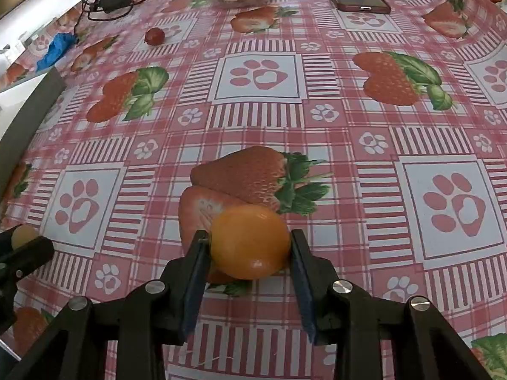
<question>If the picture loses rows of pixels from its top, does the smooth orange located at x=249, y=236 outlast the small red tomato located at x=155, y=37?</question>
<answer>yes</answer>
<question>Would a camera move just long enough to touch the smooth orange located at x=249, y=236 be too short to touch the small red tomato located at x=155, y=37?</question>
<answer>yes</answer>
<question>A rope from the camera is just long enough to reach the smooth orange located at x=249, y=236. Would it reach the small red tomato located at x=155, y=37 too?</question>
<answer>no</answer>
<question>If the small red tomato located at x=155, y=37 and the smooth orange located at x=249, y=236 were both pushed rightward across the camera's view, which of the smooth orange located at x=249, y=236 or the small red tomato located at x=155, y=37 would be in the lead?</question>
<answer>the smooth orange</answer>
